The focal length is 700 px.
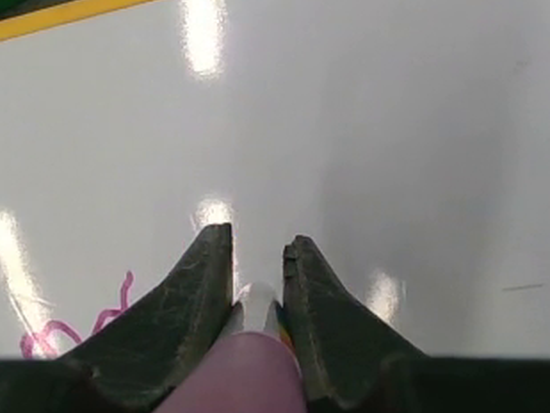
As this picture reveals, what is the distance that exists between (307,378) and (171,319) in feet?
0.088

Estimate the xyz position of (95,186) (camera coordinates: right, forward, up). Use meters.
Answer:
(-0.057, 0.220, 0.007)

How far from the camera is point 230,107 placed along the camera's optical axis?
203 millimetres

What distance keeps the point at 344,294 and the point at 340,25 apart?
0.103 meters

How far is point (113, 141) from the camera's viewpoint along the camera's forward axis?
0.214m

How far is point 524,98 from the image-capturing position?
0.187 m

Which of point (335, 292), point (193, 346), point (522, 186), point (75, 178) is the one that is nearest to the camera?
point (193, 346)

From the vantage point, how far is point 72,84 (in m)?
0.210

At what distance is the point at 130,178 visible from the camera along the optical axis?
21.6 cm

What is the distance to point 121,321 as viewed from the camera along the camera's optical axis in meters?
0.096

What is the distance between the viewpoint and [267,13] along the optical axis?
19.2 centimetres

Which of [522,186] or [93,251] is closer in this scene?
[522,186]

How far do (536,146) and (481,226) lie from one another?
1.07 inches

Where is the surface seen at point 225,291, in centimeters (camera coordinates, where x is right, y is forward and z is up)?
(-0.8, 11.8, -1.4)

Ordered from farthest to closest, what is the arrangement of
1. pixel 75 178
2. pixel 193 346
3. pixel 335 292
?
pixel 75 178 > pixel 335 292 > pixel 193 346

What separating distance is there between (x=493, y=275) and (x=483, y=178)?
29 millimetres

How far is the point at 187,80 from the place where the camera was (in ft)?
0.666

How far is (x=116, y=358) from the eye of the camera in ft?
0.268

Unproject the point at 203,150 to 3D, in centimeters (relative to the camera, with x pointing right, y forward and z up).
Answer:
(-2.1, 20.9, 1.7)

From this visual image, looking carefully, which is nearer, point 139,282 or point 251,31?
point 251,31

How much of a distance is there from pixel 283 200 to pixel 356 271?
3.1 cm

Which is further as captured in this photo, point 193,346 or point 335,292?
point 335,292

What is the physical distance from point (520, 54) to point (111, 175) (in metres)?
0.125
